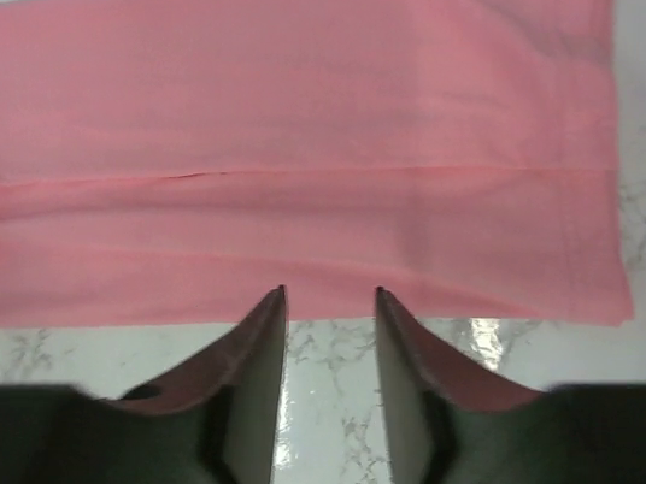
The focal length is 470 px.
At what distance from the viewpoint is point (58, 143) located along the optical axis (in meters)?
0.294

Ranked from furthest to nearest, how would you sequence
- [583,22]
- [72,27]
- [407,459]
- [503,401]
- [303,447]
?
[72,27] → [303,447] → [583,22] → [407,459] → [503,401]

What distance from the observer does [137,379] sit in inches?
11.34

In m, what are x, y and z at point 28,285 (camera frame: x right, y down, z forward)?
(-0.187, 0.028, 0.302)

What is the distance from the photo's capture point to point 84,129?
29.0cm

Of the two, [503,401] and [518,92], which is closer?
[503,401]

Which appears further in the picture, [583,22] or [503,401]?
[583,22]

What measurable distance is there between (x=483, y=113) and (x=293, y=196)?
0.111m

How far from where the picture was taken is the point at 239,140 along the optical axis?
0.270 metres

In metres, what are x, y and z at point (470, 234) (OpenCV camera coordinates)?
(0.078, -0.004, 0.245)

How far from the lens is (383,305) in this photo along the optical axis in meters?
0.133

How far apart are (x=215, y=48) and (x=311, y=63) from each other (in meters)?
0.059

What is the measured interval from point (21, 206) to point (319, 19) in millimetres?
219

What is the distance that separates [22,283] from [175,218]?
114 millimetres

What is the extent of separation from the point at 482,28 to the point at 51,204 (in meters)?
0.274

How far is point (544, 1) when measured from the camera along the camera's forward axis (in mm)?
234

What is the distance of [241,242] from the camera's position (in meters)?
0.272

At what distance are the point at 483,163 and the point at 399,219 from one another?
0.053 metres

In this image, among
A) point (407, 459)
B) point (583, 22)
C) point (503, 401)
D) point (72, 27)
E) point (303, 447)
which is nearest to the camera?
point (503, 401)

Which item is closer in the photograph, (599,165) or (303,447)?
(599,165)

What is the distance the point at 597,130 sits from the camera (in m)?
0.231

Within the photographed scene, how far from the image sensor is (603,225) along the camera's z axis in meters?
0.232

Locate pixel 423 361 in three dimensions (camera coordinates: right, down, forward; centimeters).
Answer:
(1.9, 2.3, 8.9)
